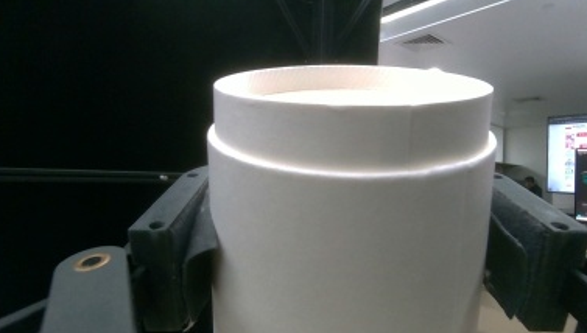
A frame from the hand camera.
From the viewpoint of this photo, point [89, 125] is 107 centimetres away.
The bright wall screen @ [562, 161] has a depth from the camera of 365 centimetres.
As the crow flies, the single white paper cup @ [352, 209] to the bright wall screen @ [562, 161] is 469 centimetres.
